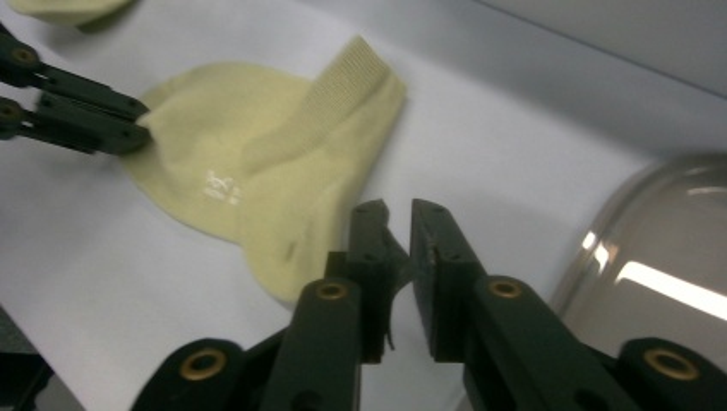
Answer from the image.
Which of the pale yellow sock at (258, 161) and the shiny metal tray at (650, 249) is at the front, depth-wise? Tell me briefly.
Should be the shiny metal tray.
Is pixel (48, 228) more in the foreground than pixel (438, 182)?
no
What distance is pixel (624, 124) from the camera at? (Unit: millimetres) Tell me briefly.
Roughly 125 mm.
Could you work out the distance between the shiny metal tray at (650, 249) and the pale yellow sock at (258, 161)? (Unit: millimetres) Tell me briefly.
Around 142 mm.
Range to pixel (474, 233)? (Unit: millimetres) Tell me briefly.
Roughly 128 mm from the viewpoint.
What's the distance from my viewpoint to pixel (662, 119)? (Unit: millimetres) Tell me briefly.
The camera is 123 mm from pixel (662, 119).
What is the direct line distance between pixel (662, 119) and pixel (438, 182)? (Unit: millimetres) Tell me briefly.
They're about 76 mm apart.
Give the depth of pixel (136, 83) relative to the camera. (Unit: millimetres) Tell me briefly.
Roughly 192 mm.
